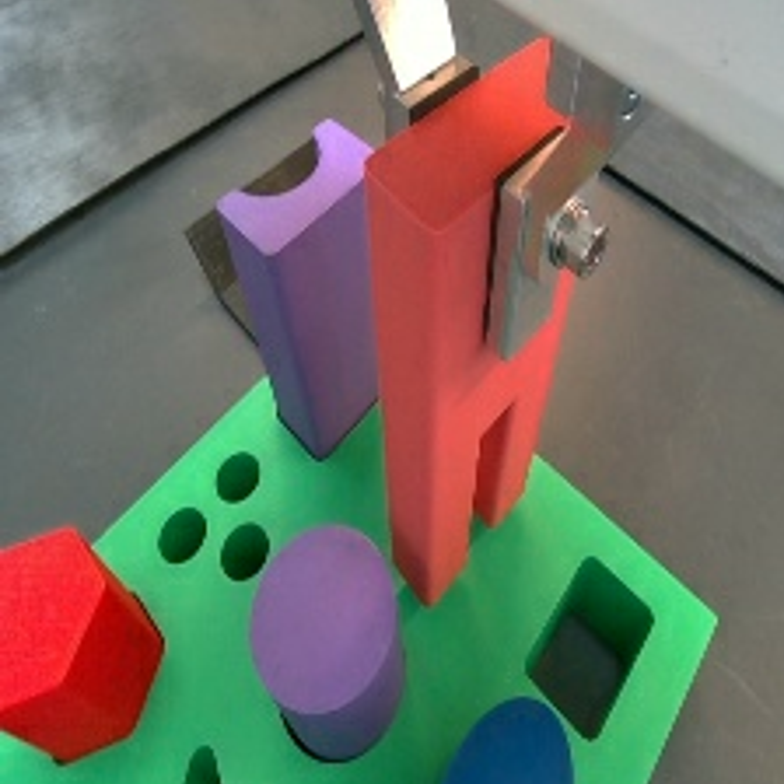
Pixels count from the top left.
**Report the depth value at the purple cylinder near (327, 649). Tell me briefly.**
Relative to the camera, the purple cylinder near (327, 649) sits at a depth of 18.0cm.

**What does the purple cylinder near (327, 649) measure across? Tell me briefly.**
Measured across, the purple cylinder near (327, 649) comes to 4.7cm.

